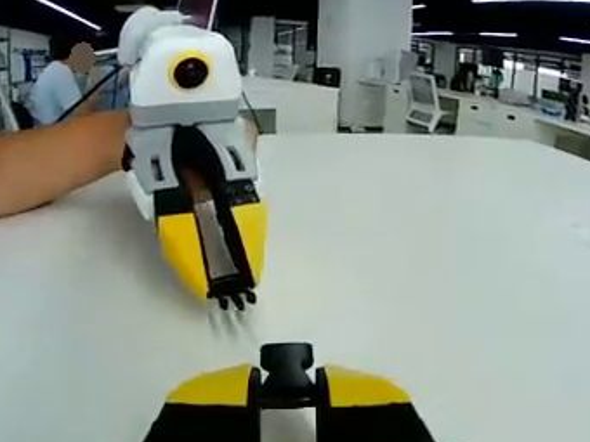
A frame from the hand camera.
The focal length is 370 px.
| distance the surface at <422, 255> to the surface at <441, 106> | 3.37 m |
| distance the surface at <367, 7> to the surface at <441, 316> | 4.81 m |
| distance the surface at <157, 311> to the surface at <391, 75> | 4.30 m |
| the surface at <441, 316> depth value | 0.20 m |
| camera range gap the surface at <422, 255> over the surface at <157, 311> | 0.07 m |
